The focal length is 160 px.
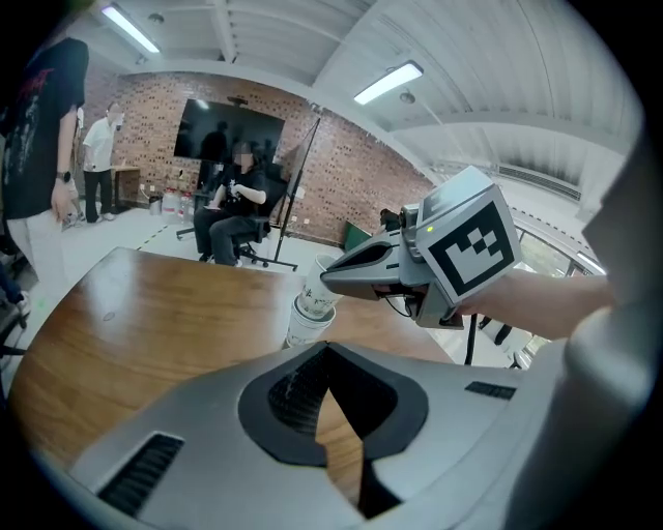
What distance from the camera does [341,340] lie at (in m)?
0.336

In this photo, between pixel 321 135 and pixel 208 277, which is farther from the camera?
pixel 321 135

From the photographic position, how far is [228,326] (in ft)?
0.857

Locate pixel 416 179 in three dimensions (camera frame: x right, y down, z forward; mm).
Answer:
(2250, -2020, 3360)

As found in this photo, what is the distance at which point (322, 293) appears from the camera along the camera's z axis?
0.692ft

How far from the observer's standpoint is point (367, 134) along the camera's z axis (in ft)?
8.212

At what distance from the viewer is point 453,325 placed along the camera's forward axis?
14.3 centimetres

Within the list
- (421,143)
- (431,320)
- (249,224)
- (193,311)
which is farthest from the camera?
(421,143)

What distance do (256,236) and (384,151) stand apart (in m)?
3.099

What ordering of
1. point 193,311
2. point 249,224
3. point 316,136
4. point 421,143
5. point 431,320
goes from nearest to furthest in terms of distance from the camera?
point 431,320 < point 193,311 < point 249,224 < point 316,136 < point 421,143

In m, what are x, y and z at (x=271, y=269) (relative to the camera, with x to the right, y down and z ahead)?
(-0.645, 0.114, 1.768)

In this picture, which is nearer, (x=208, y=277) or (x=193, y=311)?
(x=193, y=311)

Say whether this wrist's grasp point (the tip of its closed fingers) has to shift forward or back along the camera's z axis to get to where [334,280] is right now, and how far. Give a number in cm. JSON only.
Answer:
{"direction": "forward", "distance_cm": 7.0}

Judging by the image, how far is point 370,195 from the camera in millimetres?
3160

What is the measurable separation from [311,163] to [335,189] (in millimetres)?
674

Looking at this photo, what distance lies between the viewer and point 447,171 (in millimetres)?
2853

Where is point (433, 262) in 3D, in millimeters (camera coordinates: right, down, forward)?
(74, 2, 97)

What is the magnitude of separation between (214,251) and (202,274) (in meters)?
0.983

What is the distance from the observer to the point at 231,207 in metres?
1.257

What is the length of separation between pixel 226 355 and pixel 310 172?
2.901 metres

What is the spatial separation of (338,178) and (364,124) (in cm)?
120.2

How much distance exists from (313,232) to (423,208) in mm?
3050

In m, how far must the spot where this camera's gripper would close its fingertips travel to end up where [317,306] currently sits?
0.119

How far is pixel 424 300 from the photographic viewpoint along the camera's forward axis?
0.400 feet

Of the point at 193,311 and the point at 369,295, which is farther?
the point at 193,311

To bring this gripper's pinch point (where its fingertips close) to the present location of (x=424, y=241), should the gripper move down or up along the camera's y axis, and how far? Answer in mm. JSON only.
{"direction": "up", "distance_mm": 65}

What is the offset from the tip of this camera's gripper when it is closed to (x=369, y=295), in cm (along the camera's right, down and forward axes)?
(3.6, -1.6, 5.0)
